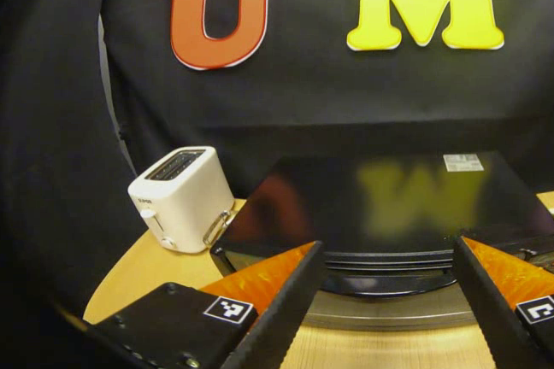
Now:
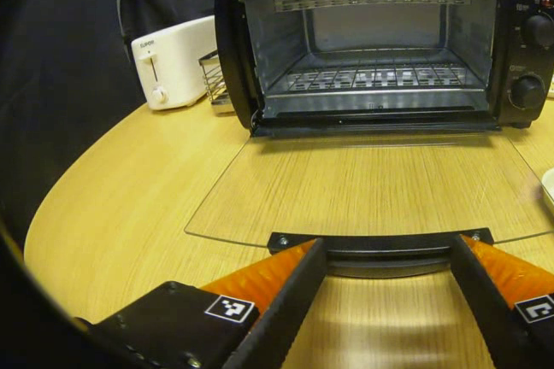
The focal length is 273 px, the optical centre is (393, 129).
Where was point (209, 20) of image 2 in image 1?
[208, 158]
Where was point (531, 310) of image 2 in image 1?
on the gripper
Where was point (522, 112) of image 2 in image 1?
hidden
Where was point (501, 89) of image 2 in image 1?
hidden
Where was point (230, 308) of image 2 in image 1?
on the gripper
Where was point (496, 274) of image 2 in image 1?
on the gripper
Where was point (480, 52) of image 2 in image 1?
hidden
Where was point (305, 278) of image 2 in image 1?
on the gripper
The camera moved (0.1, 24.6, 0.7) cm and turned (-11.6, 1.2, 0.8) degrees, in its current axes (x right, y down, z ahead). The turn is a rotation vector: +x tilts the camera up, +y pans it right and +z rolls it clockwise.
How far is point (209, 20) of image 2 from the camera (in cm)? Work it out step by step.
In image 1: (208, 158)
Lens distortion: too large to triangulate
Depth ~ 42.9 cm
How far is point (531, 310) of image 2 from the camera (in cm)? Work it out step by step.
In image 1: it moves with the camera, so can't triangulate
Depth ~ 6.2 cm
